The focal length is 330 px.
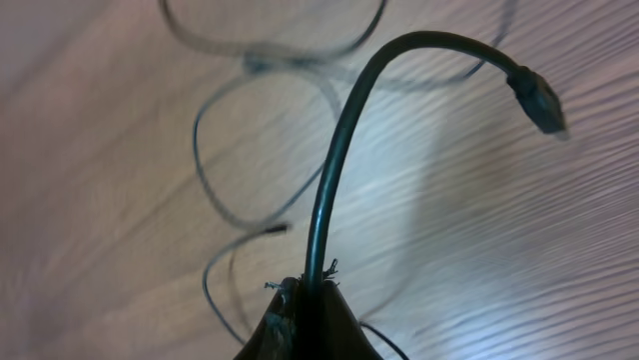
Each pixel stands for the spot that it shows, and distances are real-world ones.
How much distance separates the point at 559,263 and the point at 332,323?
0.337m

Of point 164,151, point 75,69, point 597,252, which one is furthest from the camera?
point 75,69

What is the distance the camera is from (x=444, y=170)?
0.331 meters

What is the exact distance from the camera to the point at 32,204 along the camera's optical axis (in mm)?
505

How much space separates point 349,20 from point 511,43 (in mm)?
161

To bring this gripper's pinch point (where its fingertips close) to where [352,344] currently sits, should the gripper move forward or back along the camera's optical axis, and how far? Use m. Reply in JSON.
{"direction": "back", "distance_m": 0.036}

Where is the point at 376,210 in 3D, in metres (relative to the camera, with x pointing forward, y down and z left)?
(0.354, 0.035, -0.065)

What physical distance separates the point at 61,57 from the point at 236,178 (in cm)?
32.9

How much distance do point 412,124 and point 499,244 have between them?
0.148 metres

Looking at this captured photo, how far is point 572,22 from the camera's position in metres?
0.291

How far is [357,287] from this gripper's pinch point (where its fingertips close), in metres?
0.289

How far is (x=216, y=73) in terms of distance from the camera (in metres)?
0.396

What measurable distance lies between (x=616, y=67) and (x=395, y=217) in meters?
0.237

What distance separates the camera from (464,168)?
0.326 meters

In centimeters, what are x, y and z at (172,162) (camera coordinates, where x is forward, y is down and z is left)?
(42.4, -2.1, 19.0)

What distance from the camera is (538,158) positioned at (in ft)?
1.005

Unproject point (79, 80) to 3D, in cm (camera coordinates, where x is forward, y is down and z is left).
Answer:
(45.8, -14.0, 33.9)

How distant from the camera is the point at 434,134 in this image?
13.05 inches

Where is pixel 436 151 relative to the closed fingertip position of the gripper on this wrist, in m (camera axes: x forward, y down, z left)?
(0.237, -0.063, -0.123)

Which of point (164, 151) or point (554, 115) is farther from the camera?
point (164, 151)

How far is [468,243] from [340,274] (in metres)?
0.141

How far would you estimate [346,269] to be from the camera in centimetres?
36.8

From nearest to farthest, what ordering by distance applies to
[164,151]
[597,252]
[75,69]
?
1. [597,252]
2. [164,151]
3. [75,69]

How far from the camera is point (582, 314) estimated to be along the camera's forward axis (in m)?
0.306

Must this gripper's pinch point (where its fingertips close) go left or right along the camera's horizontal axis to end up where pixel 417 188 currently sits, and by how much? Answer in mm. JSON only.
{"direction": "right", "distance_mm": 106}

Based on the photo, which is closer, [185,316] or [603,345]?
[603,345]

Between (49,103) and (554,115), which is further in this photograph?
(49,103)
